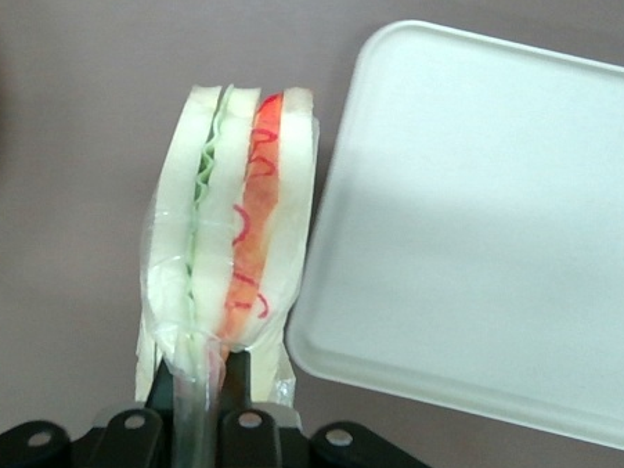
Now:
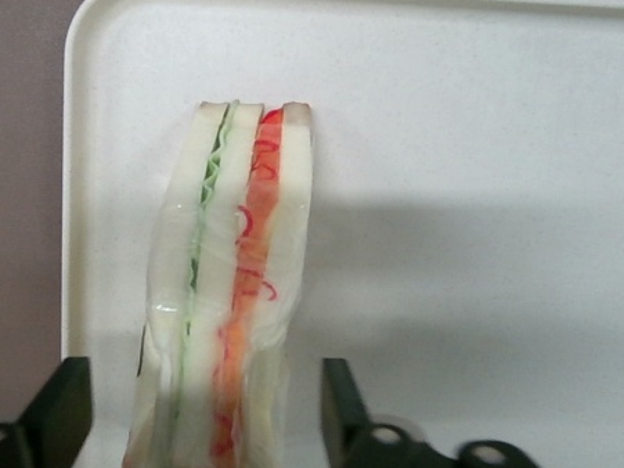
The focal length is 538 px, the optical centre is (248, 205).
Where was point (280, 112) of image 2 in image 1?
moved
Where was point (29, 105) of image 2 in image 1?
[321, 84]
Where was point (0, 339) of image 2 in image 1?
hidden
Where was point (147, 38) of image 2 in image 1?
[405, 55]
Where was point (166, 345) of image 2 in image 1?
moved
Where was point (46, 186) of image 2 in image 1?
[319, 134]
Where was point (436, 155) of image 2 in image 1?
[564, 156]
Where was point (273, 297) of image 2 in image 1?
moved
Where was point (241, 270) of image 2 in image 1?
moved
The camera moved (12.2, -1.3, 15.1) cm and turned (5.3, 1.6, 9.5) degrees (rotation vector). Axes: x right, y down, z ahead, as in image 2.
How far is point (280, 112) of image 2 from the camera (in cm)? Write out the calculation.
In image 1: it moved, so can't triangulate
Depth ~ 21.6 cm
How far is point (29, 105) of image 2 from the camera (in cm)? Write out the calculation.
In image 1: (321, 84)
Lens distortion: small
Without the rotation = (321, 84) rotated by (-5.3, -1.6, -9.5) degrees = (288, 127)
Parallax in x = 288 - 29 = 259 px
Pixels from centre = 288 - 248 = 40 px
Depth = (focal length * move right - pixels from centre * move ahead) / parallax = (538 * 12.2 - 40 * 15.1) / 259 = (6563.6 - 604) / 259 = 5959.6 / 259 = 23.0 cm
